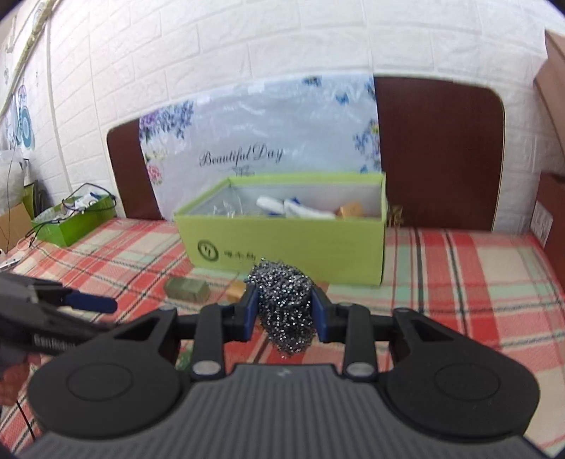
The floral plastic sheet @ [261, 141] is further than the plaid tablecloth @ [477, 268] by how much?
14.8 cm.
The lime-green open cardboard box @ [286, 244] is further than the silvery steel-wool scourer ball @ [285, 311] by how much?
17.1 cm.
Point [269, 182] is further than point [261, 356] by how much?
21.3 cm.
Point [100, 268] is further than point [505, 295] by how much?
19.0 cm.
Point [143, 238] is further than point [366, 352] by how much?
43.8 cm.
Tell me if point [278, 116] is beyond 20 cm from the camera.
Yes.
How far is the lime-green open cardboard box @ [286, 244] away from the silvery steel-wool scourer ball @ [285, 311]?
17.3 cm.
